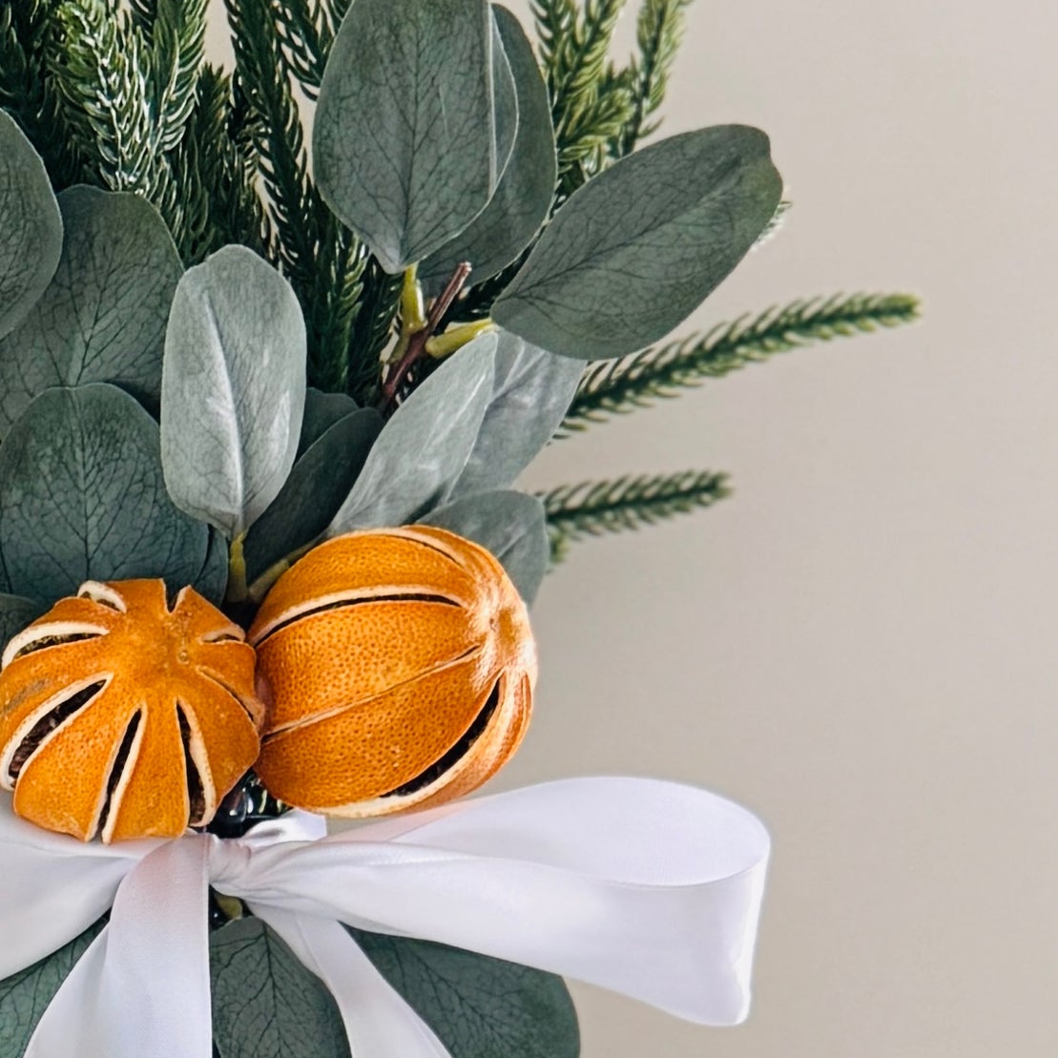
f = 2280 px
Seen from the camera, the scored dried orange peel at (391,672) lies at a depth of 39.6 cm.
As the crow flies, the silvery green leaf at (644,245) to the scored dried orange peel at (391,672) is 9.6 cm.
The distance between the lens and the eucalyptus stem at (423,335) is 44.1 cm.
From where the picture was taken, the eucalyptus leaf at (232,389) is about 38.9 cm away.
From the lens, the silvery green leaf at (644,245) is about 42.3 cm away.
